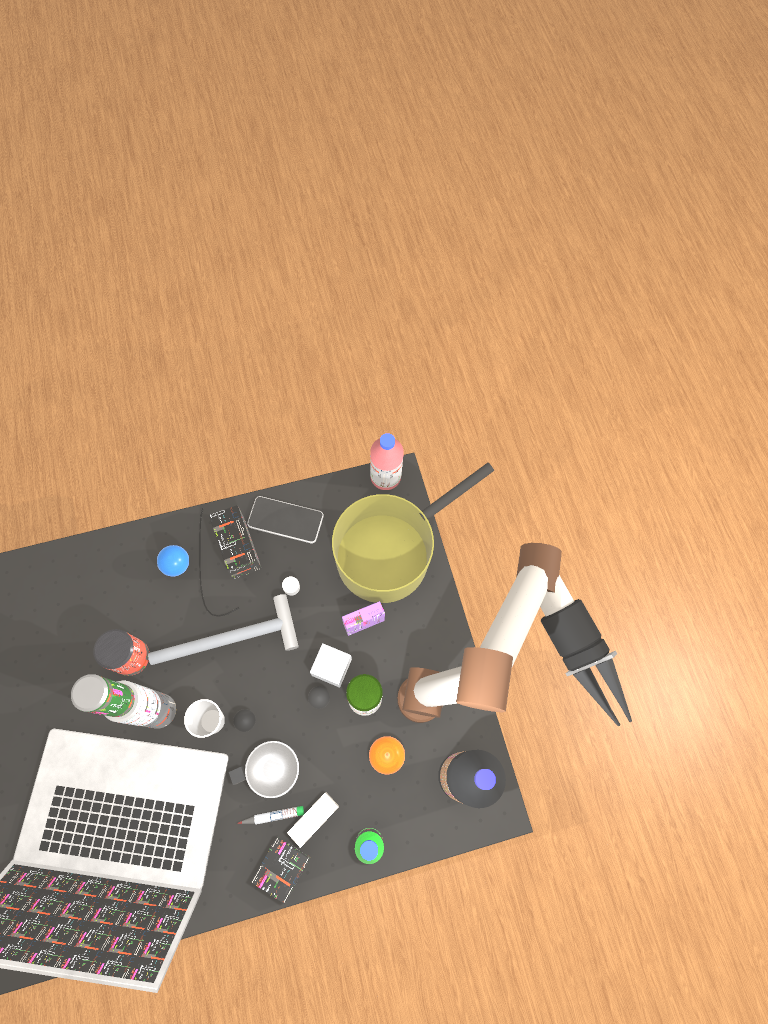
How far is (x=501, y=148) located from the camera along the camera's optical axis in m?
2.962

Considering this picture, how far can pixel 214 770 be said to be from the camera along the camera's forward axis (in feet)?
4.406

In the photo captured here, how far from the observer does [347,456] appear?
97.59 inches

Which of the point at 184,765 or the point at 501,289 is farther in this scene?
the point at 501,289

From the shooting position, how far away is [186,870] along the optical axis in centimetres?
128.5

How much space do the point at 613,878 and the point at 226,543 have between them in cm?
152.1

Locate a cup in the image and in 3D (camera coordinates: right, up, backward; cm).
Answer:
(203, 718), at (-35.1, -40.1, -138.2)

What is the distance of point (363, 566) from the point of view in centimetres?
149.0

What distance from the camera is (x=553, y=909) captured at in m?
2.016

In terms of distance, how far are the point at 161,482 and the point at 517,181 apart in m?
1.868

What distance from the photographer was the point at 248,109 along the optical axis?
3013mm

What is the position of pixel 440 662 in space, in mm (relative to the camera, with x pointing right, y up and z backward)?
(114, -303, -1429)

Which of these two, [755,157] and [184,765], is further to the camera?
[755,157]

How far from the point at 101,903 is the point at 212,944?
92.9cm

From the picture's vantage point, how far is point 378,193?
2872 millimetres

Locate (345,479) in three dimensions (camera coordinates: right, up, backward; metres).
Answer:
(-0.084, 0.071, -1.560)

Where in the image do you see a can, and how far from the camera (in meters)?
[121, 652], 1.318 meters

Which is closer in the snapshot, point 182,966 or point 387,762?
point 387,762

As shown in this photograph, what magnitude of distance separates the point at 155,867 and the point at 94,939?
0.161m
